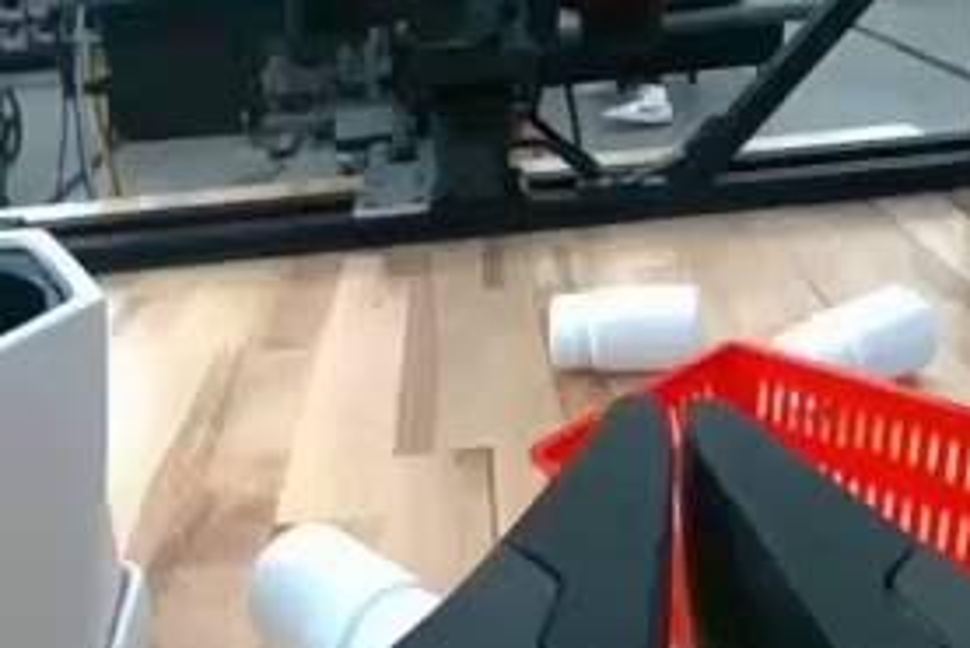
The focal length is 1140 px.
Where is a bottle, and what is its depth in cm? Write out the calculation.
Pixel: (625, 327)
Opposite edges: (551, 329), (698, 329)
Size in the image = 698 - 551 = 147 px
Physical size ~ 6.7 cm
Distance = focal length * physical size / size in the image = 1140 * 6.7 / 147 = 52.0 cm
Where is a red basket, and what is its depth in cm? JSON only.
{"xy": [968, 478], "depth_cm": 37.4}
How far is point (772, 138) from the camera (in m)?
0.80
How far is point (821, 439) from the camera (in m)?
0.41
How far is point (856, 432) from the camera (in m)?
0.40
